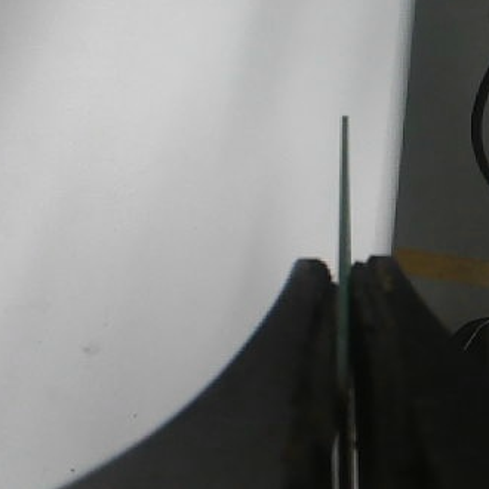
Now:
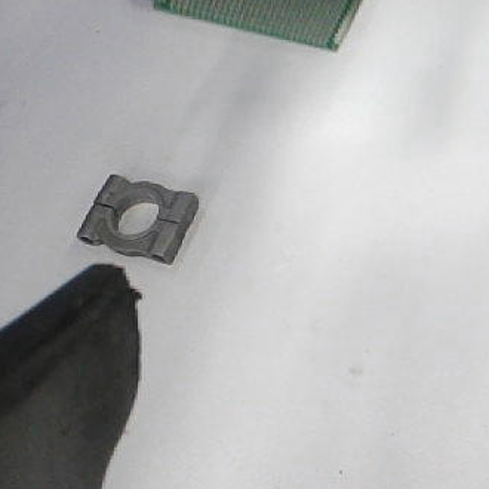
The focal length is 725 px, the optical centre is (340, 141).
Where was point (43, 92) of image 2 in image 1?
out of view
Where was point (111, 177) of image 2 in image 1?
out of view
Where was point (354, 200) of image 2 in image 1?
[89, 148]
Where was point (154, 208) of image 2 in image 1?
out of view
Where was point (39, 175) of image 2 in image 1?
out of view
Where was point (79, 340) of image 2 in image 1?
on the gripper
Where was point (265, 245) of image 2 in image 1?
out of view
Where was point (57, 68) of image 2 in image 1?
out of view
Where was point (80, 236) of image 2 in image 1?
out of view
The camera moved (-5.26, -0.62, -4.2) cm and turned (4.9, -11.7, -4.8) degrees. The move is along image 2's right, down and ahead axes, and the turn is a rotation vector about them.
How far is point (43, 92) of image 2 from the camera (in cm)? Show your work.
Match in image 1: out of view, so can't triangulate
Estimated depth ≈ 44.7 cm
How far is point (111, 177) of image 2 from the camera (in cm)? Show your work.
Match in image 1: out of view, so can't triangulate
Estimated depth ≈ 39.3 cm
